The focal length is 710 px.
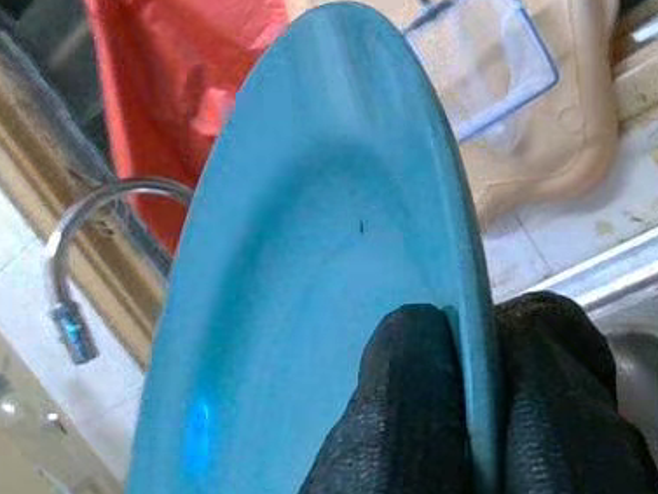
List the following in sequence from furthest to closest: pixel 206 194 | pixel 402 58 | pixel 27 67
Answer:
pixel 27 67
pixel 206 194
pixel 402 58

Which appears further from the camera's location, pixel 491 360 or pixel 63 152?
pixel 63 152

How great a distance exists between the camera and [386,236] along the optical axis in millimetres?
149

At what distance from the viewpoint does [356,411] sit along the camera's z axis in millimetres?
70

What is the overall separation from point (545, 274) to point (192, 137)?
0.405m

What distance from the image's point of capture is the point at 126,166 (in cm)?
76.6

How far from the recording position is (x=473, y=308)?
0.075 m

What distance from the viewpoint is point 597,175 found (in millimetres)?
556

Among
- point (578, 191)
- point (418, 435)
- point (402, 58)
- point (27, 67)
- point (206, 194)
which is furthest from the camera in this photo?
point (27, 67)

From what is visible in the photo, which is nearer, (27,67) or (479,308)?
(479,308)

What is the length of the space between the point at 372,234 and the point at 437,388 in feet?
0.282

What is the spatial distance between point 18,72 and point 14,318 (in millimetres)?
326

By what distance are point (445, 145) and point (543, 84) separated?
1.515ft

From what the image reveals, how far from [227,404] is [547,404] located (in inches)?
6.95

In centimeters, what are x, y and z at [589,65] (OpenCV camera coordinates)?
(20.3, -14.2, 53.0)

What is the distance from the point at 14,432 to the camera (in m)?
0.976

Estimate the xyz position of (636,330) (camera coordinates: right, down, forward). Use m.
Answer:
(0.220, 0.060, 0.482)

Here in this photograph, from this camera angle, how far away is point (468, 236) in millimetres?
82

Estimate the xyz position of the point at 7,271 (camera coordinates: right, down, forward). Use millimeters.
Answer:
(-413, 32, 955)

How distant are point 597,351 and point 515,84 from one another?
479 millimetres

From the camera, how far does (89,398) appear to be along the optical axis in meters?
0.976

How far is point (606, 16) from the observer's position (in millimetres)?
528

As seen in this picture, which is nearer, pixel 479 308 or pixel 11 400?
pixel 479 308
